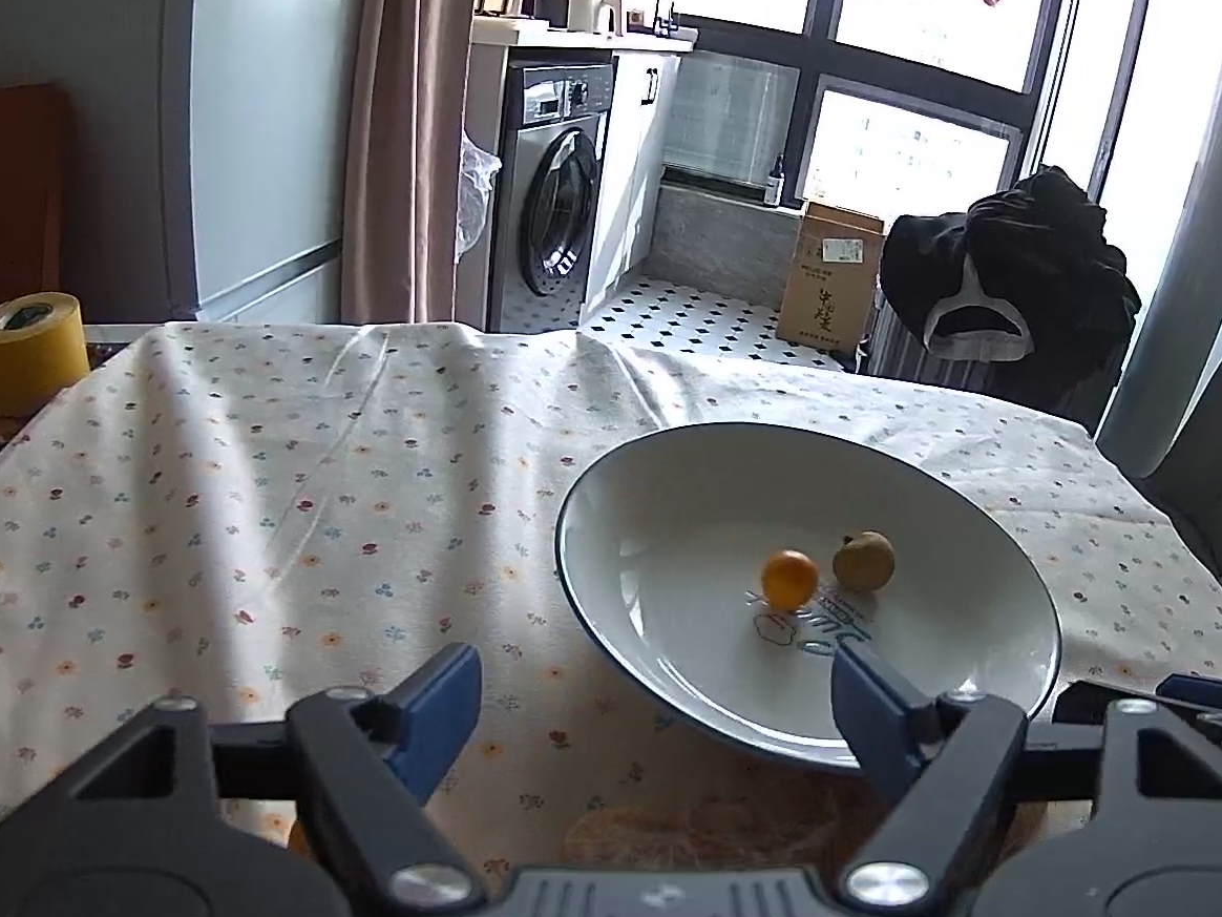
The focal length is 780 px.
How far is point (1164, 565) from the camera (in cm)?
40.7
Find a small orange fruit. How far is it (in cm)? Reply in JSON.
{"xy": [787, 574], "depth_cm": 31.4}
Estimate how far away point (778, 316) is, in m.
2.727
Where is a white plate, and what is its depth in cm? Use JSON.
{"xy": [671, 525], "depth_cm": 34.1}
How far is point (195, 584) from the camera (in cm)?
26.5
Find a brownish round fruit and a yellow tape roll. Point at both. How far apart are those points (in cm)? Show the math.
Brownish round fruit: at (864, 564), depth ≈ 33.1 cm
Yellow tape roll: at (29, 340), depth ≈ 33.8 cm
Difference in the image plane ≈ 46.8 cm
Depth difference = 33.8 − 33.1 = 0.7 cm
Total distance = √(difference in the image plane² + depth difference²) = √(46.8² + 0.7²) = 46.8 cm
